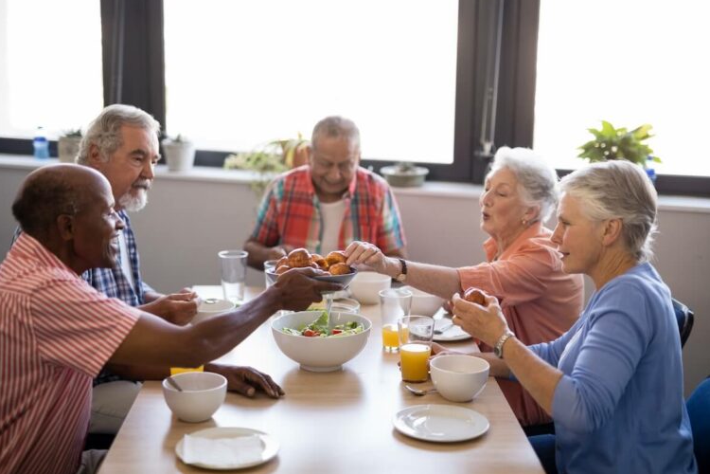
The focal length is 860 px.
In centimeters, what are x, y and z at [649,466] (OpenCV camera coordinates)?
(67, 52, 196)

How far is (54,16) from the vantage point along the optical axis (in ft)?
14.7

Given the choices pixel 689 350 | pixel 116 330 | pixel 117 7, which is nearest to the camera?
pixel 116 330

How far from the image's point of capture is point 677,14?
3751 mm

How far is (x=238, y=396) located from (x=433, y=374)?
0.47 m

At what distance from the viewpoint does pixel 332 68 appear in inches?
165

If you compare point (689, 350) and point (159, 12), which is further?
point (159, 12)

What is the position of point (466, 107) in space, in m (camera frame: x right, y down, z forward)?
(0.52, -0.61, 4.06)

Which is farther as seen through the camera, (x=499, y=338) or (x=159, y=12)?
(x=159, y=12)

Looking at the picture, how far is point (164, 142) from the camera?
424cm

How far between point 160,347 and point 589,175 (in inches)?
42.5

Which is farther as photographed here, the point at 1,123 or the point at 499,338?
the point at 1,123

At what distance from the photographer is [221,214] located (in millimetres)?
4178

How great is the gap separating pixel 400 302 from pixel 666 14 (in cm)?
217

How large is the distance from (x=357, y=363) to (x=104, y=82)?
2711 mm

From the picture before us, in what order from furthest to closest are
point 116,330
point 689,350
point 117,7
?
point 117,7 → point 689,350 → point 116,330

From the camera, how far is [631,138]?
3.67 m

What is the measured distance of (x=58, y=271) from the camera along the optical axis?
1.80m

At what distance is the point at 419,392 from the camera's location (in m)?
2.10

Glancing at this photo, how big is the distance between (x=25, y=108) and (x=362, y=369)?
10.2 ft

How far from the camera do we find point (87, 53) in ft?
14.7

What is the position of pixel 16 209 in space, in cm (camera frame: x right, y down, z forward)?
(-72, -6, 185)

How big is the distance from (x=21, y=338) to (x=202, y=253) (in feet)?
8.07
